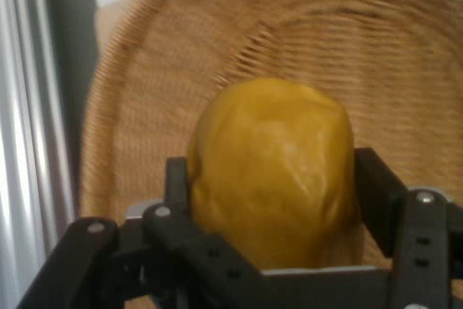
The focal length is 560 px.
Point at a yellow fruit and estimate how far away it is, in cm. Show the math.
Pixel: (274, 170)
Edges: (190, 179), (353, 168)
Size in the image = sqrt((353 - 190)^2 + (179 - 168)^2) = 163 px
Real size: about 4.7 cm
Distance = focal length * real size / size in the image = 560 * 4.7 / 163 = 16.1 cm
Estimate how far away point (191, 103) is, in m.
0.372
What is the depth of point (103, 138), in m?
0.351
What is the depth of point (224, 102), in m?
0.173
